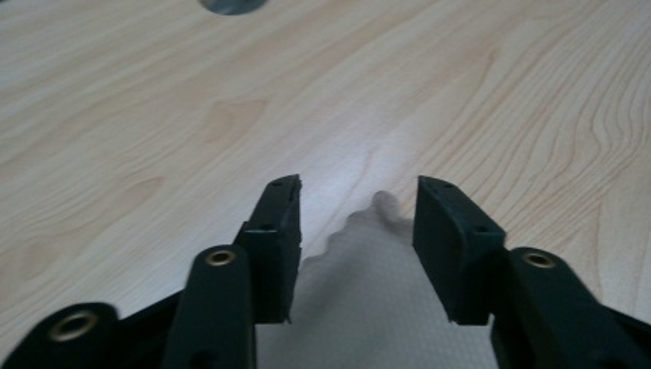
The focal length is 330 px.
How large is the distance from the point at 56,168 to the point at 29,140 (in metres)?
0.024

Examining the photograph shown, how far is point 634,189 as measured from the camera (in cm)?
16.4

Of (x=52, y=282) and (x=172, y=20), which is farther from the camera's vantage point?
(x=172, y=20)

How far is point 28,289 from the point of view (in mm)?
135

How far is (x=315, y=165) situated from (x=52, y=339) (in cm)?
12.4

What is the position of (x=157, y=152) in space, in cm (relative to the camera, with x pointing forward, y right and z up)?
(16.6, -8.4, 1.6)

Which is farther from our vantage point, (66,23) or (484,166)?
(66,23)

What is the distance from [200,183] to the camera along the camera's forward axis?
159 millimetres

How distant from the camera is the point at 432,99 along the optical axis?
0.618ft

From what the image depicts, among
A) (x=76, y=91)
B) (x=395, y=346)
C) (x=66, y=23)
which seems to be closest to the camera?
(x=395, y=346)

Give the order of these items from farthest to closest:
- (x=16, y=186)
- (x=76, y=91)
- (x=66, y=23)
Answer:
(x=66, y=23) > (x=76, y=91) > (x=16, y=186)

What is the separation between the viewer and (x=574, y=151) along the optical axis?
0.174 metres

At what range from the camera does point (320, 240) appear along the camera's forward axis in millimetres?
148

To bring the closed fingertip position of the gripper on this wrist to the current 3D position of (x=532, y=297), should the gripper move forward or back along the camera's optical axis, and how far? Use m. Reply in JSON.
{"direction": "back", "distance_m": 0.054}

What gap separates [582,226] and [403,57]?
13.1 centimetres

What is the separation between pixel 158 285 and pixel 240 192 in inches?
2.03

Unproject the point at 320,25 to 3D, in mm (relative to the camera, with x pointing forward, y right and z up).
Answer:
(215, -3, 103)

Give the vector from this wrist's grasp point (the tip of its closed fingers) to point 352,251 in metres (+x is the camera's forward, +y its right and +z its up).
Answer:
(0.033, 0.002, -0.023)

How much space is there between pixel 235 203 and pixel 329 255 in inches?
1.96

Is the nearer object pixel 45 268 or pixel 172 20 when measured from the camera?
pixel 45 268

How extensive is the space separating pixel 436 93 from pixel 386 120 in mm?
38

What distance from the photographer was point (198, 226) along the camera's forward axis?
14.9 cm

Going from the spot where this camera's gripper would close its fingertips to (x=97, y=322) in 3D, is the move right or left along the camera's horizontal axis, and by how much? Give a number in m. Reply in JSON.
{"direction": "left", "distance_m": 0.049}

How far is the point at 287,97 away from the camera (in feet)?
0.609

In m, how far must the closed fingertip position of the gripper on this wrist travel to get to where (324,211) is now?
0.043

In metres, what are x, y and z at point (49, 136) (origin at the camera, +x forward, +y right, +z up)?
(0.169, -0.140, 0.025)

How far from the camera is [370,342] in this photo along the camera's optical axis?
0.129 meters
